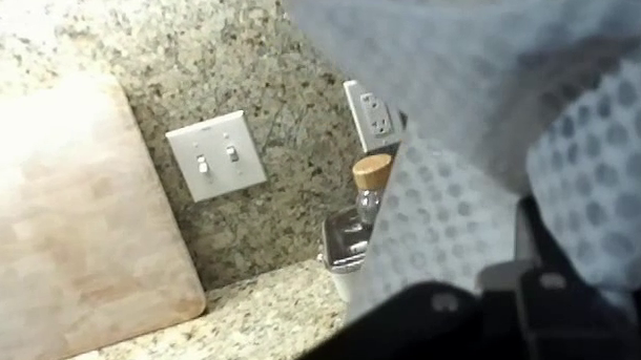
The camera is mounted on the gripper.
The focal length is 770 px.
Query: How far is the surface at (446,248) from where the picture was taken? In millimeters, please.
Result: That's 170 millimeters.
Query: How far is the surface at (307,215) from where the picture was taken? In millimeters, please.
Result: That's 1253 millimeters.
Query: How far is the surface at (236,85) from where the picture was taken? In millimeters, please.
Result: That's 1162 millimeters.
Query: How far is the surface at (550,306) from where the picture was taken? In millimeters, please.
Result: That's 118 millimeters.
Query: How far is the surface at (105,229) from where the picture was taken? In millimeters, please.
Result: That's 1190 millimeters.
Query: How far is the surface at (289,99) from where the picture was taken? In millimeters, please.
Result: That's 1173 millimeters.
